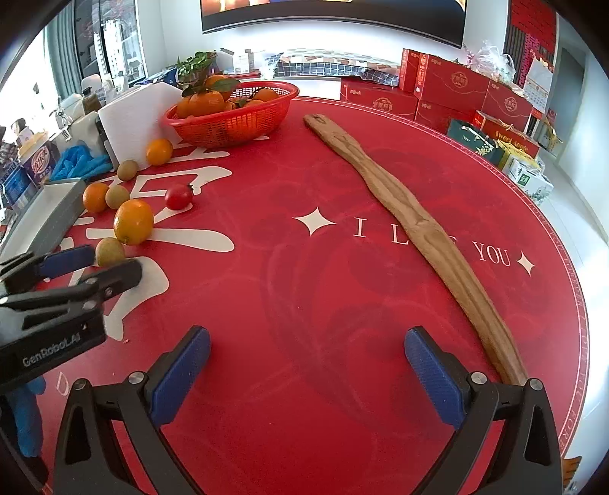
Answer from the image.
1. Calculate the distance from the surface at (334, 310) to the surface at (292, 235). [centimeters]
5.8 centimeters
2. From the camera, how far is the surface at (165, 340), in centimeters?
10.8 centimeters
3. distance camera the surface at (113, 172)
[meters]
0.227 meters
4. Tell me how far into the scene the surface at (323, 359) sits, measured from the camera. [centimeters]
10.6 centimeters
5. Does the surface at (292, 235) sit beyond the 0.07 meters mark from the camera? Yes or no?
Yes
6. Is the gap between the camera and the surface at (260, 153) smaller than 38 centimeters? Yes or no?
Yes
